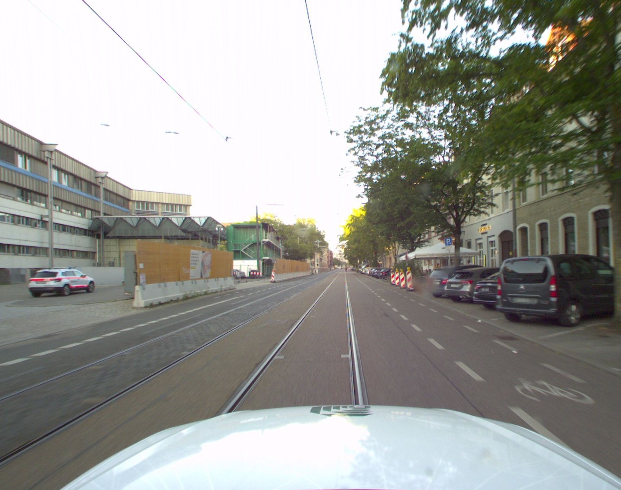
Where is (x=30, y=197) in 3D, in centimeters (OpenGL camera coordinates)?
(-3001, 495, -4246)

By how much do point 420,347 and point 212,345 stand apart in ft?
13.7

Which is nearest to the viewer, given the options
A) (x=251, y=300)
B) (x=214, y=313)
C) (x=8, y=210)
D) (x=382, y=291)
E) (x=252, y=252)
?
(x=214, y=313)

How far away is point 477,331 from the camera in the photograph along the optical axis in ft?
28.3

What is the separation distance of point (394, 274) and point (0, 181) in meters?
38.0

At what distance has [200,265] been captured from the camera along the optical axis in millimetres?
23762

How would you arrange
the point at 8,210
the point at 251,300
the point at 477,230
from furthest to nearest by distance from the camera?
the point at 8,210, the point at 477,230, the point at 251,300

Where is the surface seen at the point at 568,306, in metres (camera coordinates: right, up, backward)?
(6.21, -1.45, -8.35)

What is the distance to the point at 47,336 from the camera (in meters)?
10.7

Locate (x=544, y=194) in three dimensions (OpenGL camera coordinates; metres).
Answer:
(12.80, 2.70, -19.38)

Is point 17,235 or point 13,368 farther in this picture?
point 17,235

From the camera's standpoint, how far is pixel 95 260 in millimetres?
55007

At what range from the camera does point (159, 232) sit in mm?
53585

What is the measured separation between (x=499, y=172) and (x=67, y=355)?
1157 cm

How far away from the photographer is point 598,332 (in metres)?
7.40

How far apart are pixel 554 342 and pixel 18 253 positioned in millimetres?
50049

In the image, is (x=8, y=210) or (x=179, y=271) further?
(x=8, y=210)

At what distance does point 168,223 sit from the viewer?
53313 mm

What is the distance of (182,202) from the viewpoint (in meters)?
72.7

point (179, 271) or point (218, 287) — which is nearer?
point (179, 271)

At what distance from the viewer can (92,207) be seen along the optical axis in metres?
54.6

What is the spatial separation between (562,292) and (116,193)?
217 ft

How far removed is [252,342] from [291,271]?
52001mm
